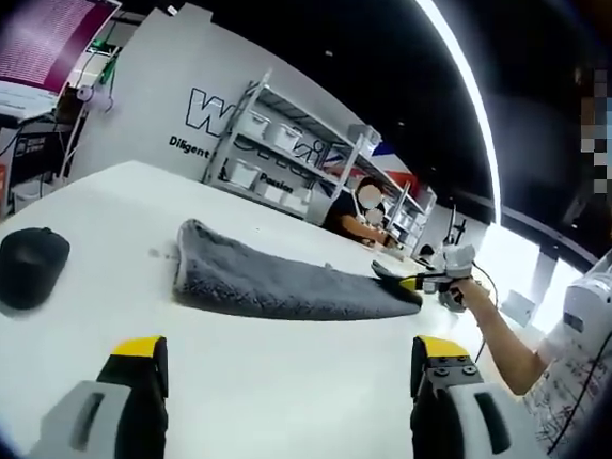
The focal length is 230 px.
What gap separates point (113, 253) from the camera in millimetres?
179

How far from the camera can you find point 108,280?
0.462 feet

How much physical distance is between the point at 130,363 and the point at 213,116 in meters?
2.84

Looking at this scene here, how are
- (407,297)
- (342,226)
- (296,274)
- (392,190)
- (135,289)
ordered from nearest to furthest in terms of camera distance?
(135,289) < (296,274) < (407,297) < (342,226) < (392,190)

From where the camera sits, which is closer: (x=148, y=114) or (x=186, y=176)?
(x=148, y=114)

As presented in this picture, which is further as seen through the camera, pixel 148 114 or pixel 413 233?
pixel 413 233

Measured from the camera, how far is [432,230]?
5998 mm

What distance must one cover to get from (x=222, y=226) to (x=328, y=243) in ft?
1.76

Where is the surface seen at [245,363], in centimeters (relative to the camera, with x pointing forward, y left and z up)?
(14.9, 4.7, -10.5)

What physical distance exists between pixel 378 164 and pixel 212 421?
466.1cm

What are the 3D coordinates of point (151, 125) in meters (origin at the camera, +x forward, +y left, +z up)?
(1.881, 1.715, 1.192)

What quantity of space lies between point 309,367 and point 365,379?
0.210ft

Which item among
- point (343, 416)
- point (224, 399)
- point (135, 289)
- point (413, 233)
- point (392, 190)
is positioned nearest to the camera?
point (224, 399)

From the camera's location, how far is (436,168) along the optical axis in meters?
4.12

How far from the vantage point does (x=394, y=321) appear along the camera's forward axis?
38.5cm

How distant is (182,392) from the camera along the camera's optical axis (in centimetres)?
9.5

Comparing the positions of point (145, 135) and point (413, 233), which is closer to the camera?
point (145, 135)

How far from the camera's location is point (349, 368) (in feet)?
0.64

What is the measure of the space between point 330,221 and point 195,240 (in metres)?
1.53

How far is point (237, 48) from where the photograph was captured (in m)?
2.03

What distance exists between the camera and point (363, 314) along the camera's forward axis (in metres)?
0.34

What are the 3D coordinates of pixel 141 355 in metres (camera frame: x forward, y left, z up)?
(0.068, 0.073, -0.056)

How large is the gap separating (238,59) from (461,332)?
319.1 centimetres
